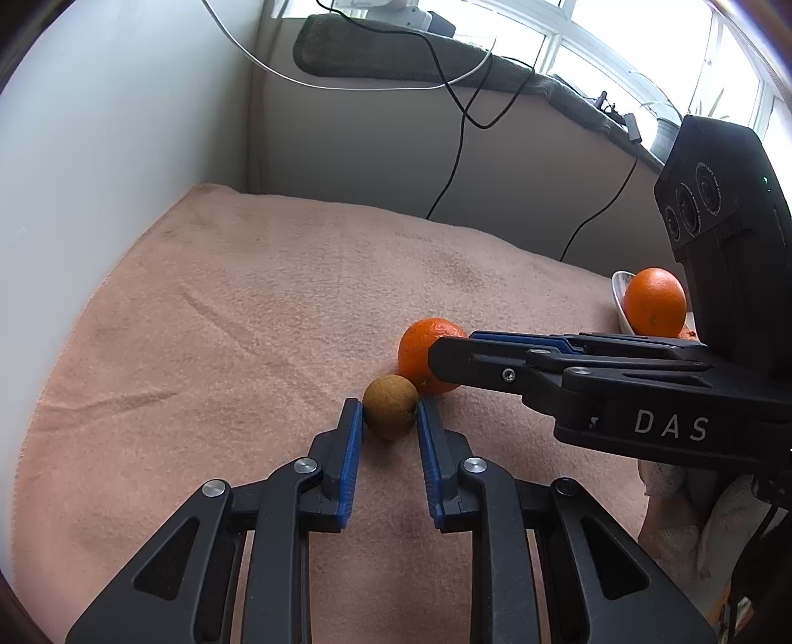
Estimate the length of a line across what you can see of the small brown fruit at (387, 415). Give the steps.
Real size ≈ 2.7 cm
Edges: (383, 438), (395, 375)
Size in the image = √((395 - 383)² + (438 - 375)²) = 64 px
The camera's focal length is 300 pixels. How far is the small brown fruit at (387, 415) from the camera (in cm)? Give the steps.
Depth = focal length × real size / size in the image = 300 × 2.7 / 64 = 12.7 cm
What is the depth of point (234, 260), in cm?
17.9
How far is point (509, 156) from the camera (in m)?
0.335
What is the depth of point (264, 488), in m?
0.072
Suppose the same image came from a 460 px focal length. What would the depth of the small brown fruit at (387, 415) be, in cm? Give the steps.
Depth = focal length × real size / size in the image = 460 × 2.7 / 64 = 19.4 cm
